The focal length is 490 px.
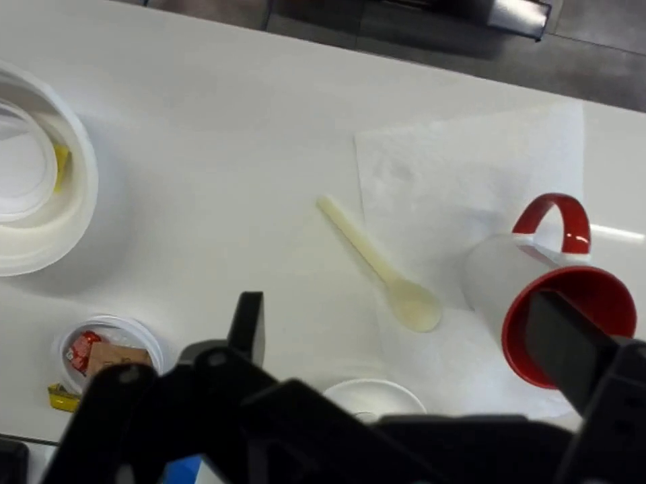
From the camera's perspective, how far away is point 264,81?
37.5 cm

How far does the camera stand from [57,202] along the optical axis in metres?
0.357

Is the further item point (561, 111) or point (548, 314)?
point (561, 111)

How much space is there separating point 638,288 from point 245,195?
0.343 m

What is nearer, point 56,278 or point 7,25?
point 7,25

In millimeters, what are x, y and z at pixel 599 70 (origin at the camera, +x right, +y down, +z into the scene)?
(615, -384, 1127)

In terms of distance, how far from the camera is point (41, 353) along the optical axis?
43.6 centimetres

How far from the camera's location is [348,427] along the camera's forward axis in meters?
0.086

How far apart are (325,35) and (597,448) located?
1122 mm

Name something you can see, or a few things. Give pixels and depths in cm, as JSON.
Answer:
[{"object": "spoon", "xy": [381, 265], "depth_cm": 42.1}, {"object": "napkin", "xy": [451, 157], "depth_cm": 39.5}]

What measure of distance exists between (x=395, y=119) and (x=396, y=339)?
7.49 inches

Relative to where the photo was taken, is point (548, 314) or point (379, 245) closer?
point (548, 314)

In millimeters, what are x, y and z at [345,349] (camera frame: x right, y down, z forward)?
(20, 97, 444)

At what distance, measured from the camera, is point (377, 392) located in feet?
1.454

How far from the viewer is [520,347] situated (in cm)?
33.3

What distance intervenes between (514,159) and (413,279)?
12.6 centimetres

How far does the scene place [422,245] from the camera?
41.6 centimetres

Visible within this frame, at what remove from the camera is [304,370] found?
44.9 cm
